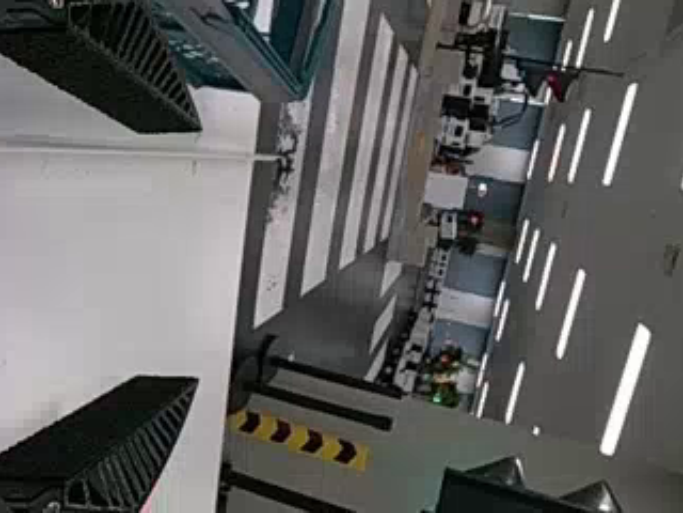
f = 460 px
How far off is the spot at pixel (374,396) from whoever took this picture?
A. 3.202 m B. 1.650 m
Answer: A
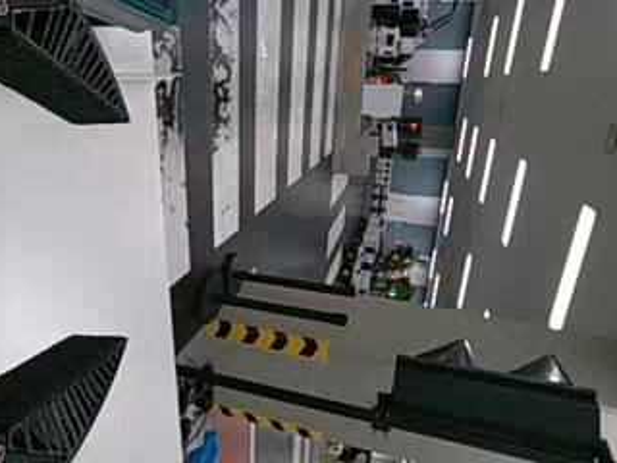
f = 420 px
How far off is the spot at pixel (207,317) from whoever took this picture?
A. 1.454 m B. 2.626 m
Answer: B
